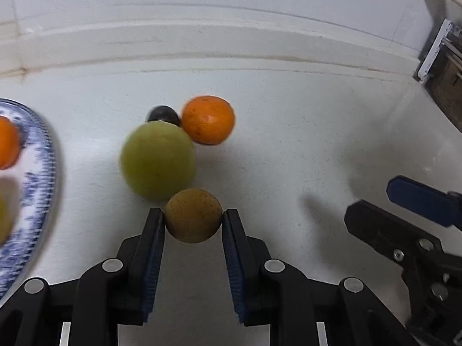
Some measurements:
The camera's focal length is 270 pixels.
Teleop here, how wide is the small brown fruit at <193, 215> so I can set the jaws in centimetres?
2.7 cm.

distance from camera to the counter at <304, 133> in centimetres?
23.9 cm.

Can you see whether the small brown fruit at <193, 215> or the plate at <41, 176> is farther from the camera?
The plate.

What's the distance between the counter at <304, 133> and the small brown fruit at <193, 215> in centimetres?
16.9 cm.

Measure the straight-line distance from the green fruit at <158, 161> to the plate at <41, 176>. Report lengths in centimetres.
8.5 cm.

